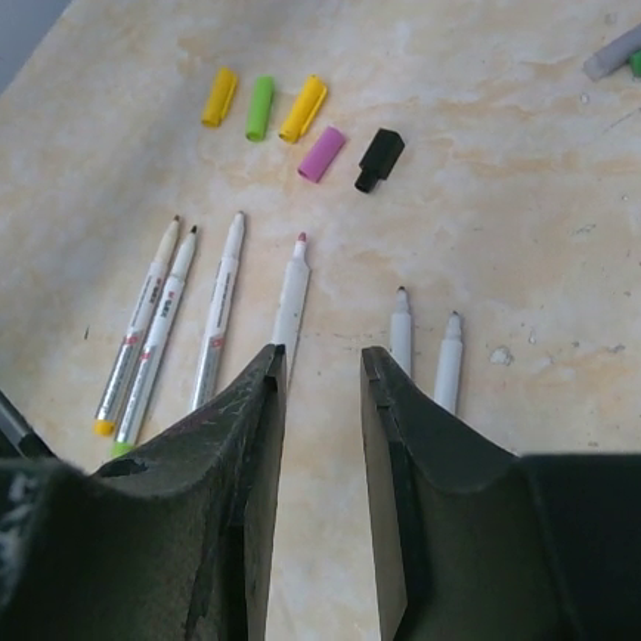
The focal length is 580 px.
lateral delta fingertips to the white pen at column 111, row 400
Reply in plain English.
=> Probably 117 millimeters left.
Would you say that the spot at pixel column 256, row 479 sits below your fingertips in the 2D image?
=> Yes.
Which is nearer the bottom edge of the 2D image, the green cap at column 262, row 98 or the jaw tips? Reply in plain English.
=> The jaw tips are closer to the bottom edge than the green cap at column 262, row 98.
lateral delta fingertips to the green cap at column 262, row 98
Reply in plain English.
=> Probably 43 millimeters left.
